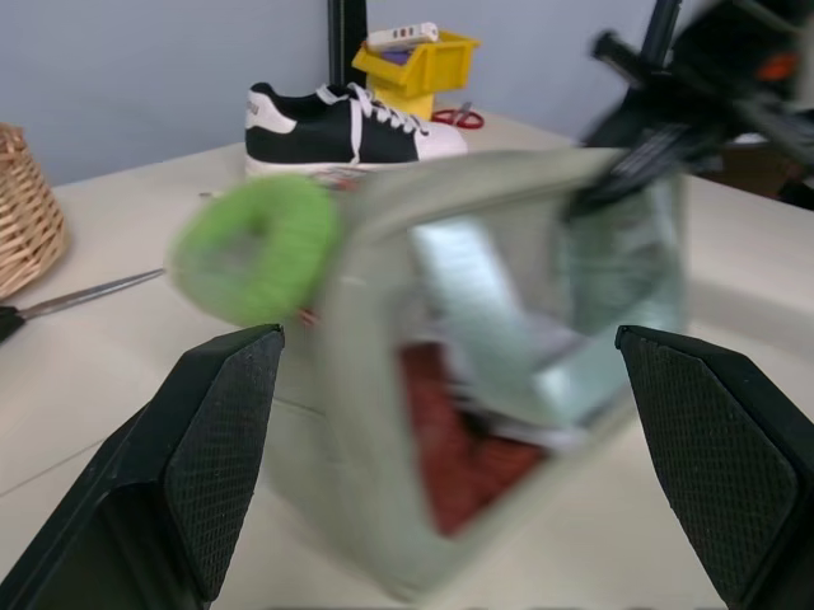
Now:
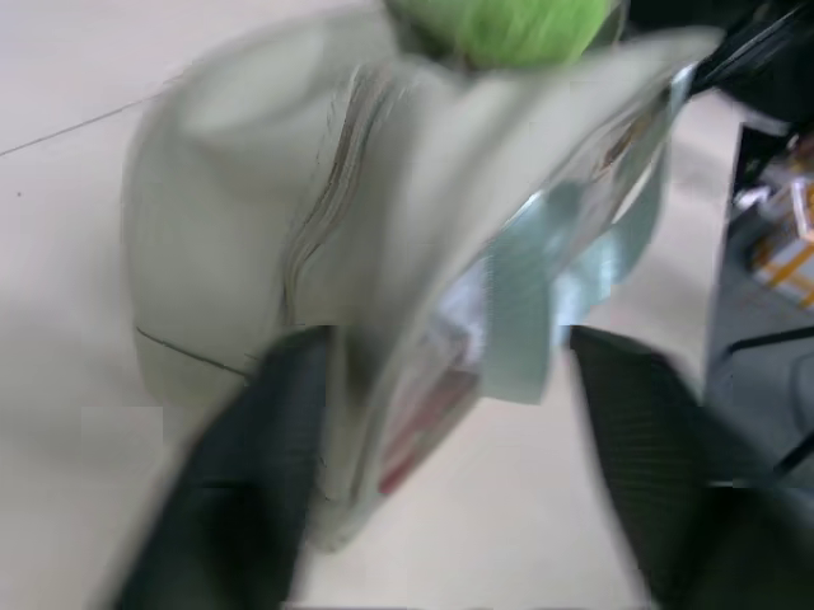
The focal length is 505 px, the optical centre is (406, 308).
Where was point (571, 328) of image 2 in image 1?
on the gripper
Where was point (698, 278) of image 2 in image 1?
out of view
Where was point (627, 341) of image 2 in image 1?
on the gripper
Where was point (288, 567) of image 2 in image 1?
on the gripper
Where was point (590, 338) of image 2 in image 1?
on the gripper
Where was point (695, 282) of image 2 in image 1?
out of view
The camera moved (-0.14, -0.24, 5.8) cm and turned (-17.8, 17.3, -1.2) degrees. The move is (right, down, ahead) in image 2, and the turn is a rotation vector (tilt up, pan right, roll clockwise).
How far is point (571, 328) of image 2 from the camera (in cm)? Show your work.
Match in image 1: it moves with the camera, so can't triangulate
Depth by eye ~ 11.4 cm
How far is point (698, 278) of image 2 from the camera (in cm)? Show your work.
Match in image 1: out of view, so can't triangulate
Depth by eye ~ 37.4 cm
